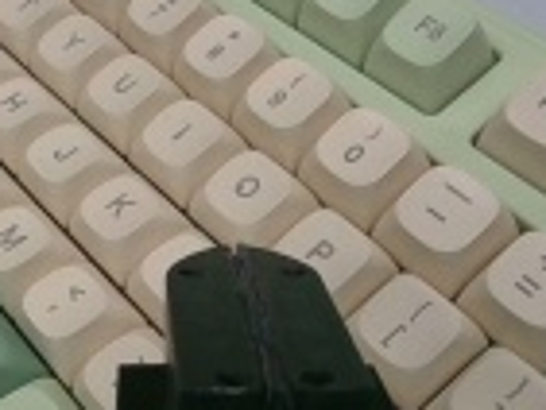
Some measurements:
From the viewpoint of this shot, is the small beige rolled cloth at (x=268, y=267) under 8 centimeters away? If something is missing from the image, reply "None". None
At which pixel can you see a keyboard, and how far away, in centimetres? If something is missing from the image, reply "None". (x=350, y=164), 15 centimeters
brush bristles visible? no
